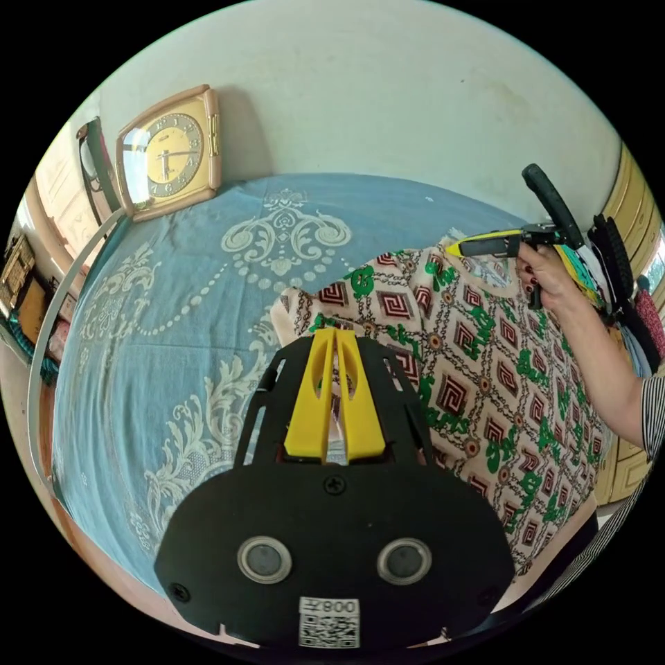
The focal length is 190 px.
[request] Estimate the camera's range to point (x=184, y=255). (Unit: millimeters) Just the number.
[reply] 323
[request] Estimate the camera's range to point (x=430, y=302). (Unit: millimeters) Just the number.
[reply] 291
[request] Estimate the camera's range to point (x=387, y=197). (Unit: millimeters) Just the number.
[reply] 447
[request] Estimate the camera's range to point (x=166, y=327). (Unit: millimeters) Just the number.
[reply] 250
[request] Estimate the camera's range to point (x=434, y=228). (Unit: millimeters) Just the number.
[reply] 396
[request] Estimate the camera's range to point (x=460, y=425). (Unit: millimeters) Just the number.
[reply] 211
